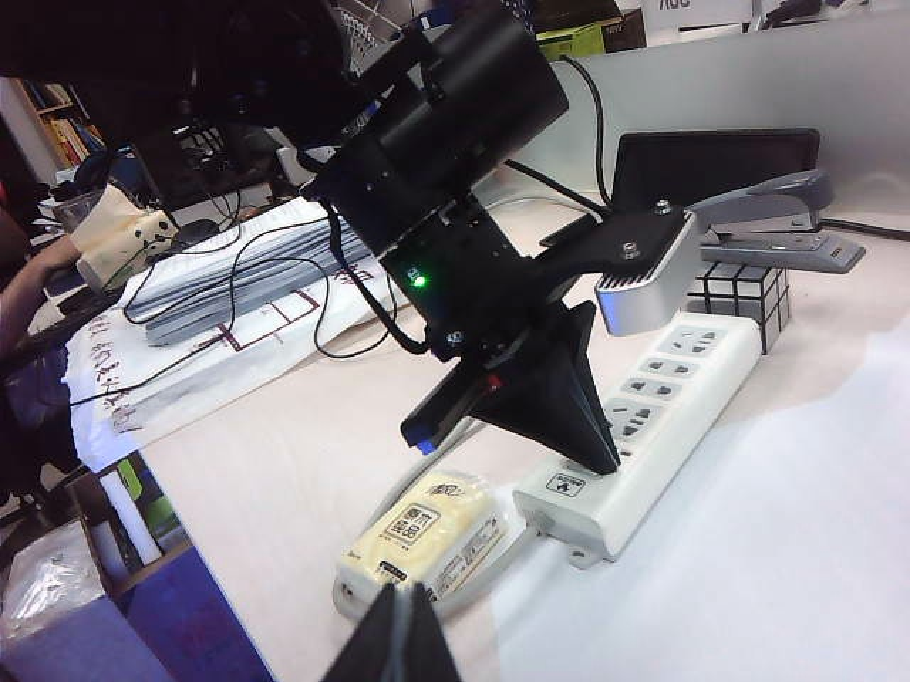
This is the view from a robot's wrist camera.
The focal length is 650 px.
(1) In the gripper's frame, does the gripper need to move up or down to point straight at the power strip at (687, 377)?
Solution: down
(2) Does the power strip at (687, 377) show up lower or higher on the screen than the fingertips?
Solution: higher
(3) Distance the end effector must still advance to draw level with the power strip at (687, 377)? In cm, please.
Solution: 25.8
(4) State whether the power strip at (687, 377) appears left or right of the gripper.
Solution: right
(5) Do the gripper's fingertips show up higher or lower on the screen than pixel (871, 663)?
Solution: higher
